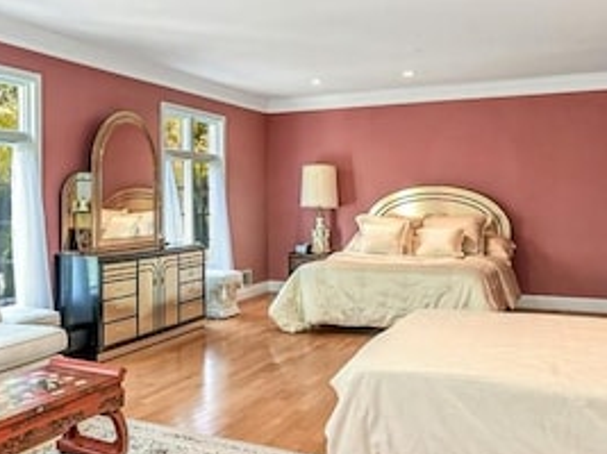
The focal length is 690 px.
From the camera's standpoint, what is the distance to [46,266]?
500 cm

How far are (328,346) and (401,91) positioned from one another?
139 inches

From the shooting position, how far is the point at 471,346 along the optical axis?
3.33 metres

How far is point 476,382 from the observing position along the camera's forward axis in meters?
2.89

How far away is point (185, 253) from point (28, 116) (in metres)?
1.94

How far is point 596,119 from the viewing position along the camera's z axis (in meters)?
7.53

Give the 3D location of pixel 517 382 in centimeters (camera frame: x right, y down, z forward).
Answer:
(81, 60, 286)

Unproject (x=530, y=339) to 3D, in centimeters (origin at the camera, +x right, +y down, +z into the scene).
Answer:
(106, 53, 351)

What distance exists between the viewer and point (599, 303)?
7656 mm

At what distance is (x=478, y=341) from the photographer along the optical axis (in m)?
3.43

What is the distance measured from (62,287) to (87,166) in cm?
103

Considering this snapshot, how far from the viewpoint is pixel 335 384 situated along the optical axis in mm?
3120

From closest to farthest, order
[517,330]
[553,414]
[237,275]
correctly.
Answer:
[553,414] < [517,330] < [237,275]

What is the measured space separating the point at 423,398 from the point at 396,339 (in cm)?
56

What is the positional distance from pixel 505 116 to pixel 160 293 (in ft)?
14.3

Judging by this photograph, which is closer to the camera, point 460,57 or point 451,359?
point 451,359

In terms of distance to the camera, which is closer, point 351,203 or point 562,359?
point 562,359

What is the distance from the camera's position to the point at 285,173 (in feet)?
28.9

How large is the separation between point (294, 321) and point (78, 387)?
11.7 ft

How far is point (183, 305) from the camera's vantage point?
616 centimetres

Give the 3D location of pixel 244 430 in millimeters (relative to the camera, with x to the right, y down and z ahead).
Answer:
(-340, 1099, 3770)

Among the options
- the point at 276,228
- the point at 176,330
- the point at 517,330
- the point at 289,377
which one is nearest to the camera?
the point at 517,330

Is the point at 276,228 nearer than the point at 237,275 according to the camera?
No
